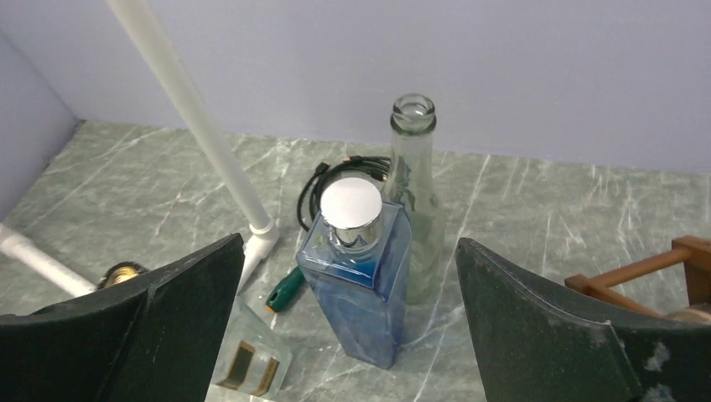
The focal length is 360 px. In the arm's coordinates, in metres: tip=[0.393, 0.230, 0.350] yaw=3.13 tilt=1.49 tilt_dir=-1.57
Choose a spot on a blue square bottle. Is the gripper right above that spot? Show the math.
Blue square bottle: pixel (360, 285)
Where the gripper would land: (388, 381)
Offset right in the image ≈ -0.002 m
Offset up in the image ≈ 0.010 m
Image right, in the arm's axes = (cos(yaw), sin(yaw)) = (cos(3.13), sin(3.13)) = (-1.000, 0.012)
Image up, in the arm's axes = (-sin(yaw), cos(yaw)) = (-0.012, -1.000)
Move = offset right * image right + offset up * image up = -0.002 * (-1.000, 0.012) + 0.010 * (-0.012, -1.000) = (0.002, -0.010) m
Target = tip + move = (0.393, 0.230) + (0.002, -0.010) = (0.395, 0.220) m
Length of the move = sqrt(0.002^2 + (-0.010)^2) = 0.010 m
Lined up (within 0.02 m)? 0.010 < 0.02, so yes
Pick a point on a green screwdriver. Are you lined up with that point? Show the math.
Green screwdriver: pixel (285, 289)
Where the gripper would land: (388, 381)
Offset right in the image ≈ -0.128 m
Offset up in the image ≈ 0.106 m
Image right, in the arm's axes = (cos(yaw), sin(yaw)) = (cos(3.13), sin(3.13)) = (-1.000, 0.012)
Image up, in the arm's axes = (-sin(yaw), cos(yaw)) = (-0.012, -1.000)
Move = offset right * image right + offset up * image up = -0.128 * (-1.000, 0.012) + 0.106 * (-0.012, -1.000) = (0.127, -0.108) m
Target = tip + move = (0.393, 0.230) + (0.127, -0.108) = (0.520, 0.122) m
Length of the move = sqrt(0.127^2 + (-0.108)^2) = 0.167 m
Lined up (within 0.02 m)? 0.167 >= 0.02, so no
